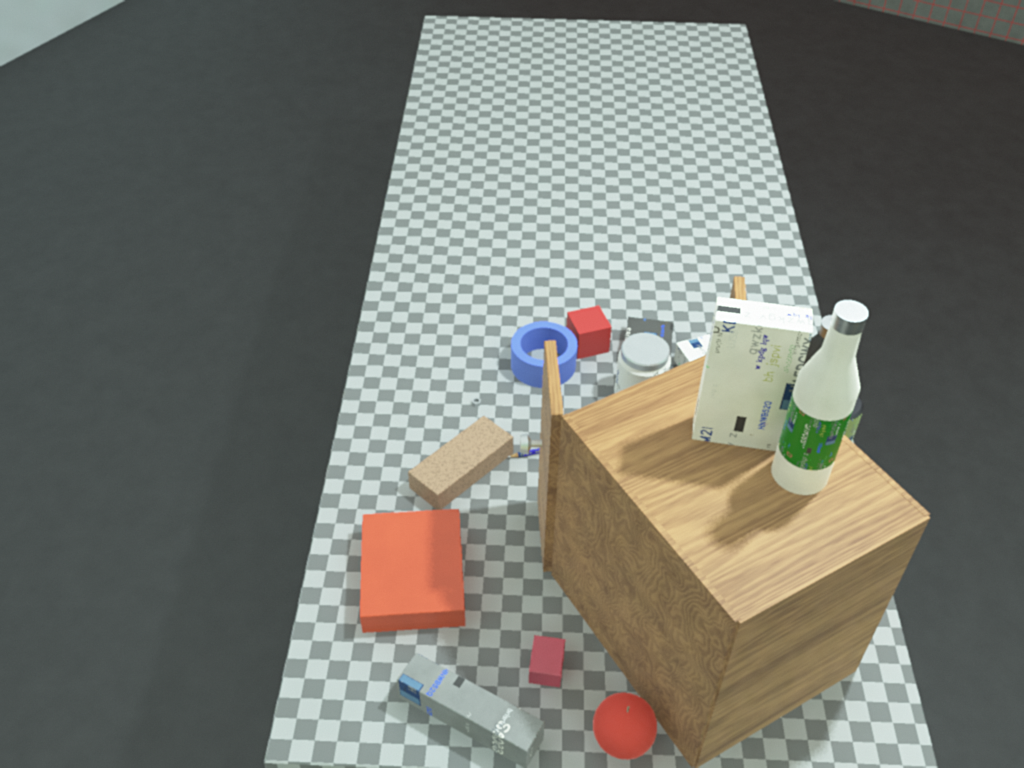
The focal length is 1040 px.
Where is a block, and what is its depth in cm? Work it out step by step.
Location: (590, 331)
Endpoints: (584, 308), (595, 354)
Size in pixels = √((595 − 584)² + (354 − 308)²) = 47 px
Physical size ≈ 7.8 cm
Distance from the camera = focal length × physical size ÷ size in pixels = 1040 × 7.8 ÷ 47 = 172.6 cm
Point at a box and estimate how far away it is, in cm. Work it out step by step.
Location: (411, 571)
Endpoints: (361, 573), (462, 567)
Size in pixels = √((462 − 361)² + (573 − 567)²) = 101 px
Physical size ≈ 13.1 cm
Distance from the camera = focal length × physical size ÷ size in pixels = 1040 × 13.1 ÷ 101 = 134.9 cm
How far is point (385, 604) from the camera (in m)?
1.31
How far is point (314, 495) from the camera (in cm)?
234.8
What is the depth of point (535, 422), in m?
1.59
